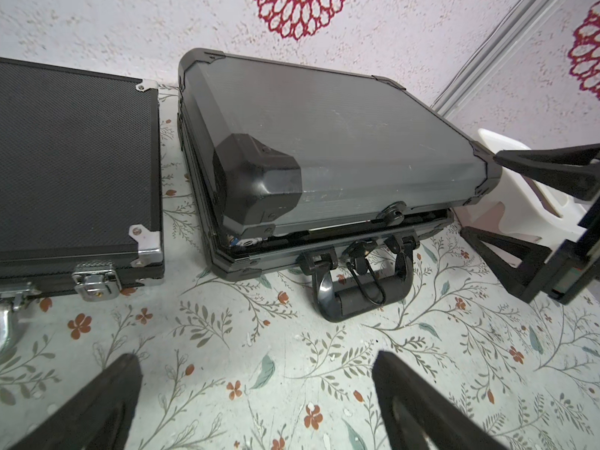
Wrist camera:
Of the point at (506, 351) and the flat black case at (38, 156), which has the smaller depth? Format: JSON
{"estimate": "flat black case at (38, 156)"}

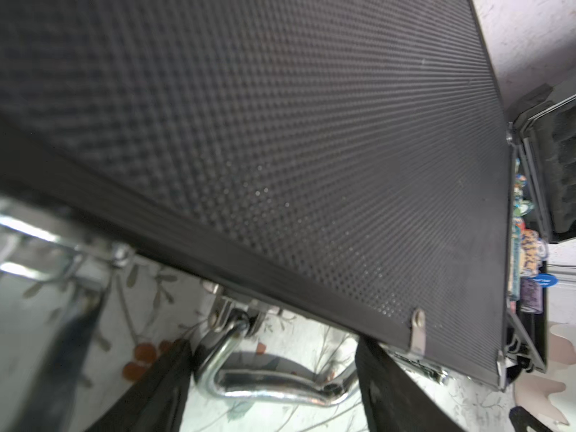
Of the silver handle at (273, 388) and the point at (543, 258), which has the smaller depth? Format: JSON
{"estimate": "silver handle at (273, 388)"}

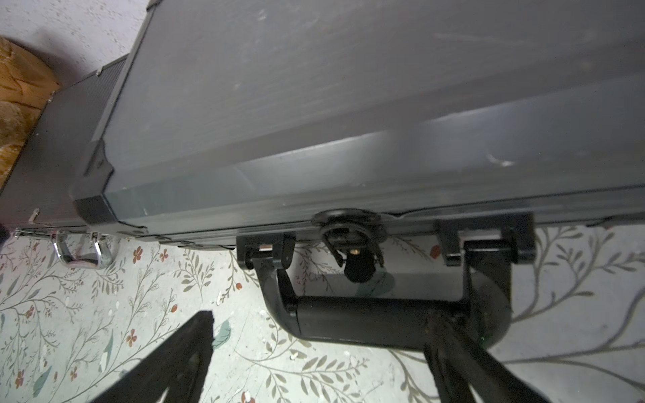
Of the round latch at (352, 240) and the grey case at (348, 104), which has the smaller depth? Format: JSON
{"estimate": "grey case"}

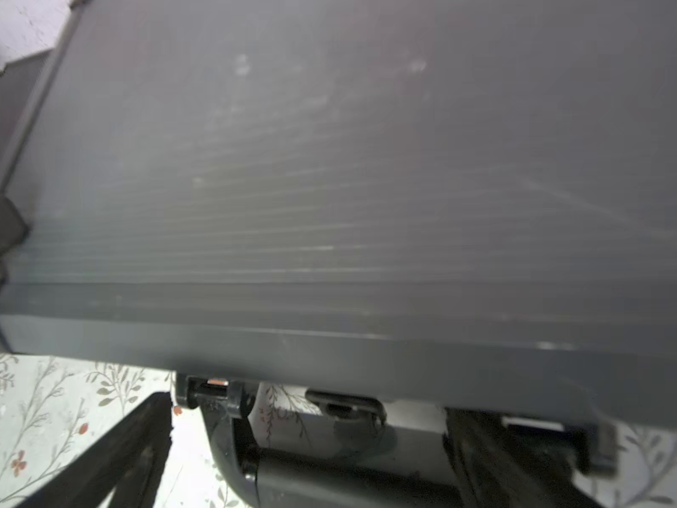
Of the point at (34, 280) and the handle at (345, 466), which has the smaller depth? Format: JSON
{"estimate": "point at (34, 280)"}

